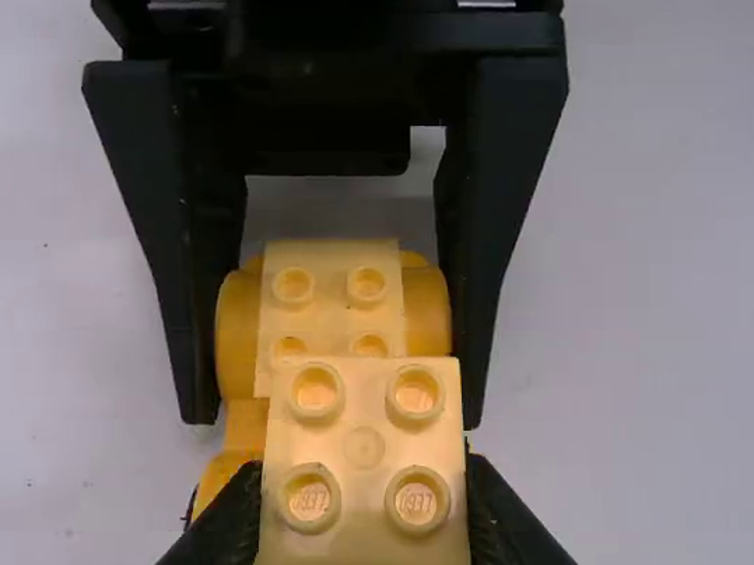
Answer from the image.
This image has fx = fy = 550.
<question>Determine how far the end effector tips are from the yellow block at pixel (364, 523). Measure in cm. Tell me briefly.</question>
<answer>The yellow block at pixel (364, 523) lies roughly 1.3 cm from the fingertips.</answer>
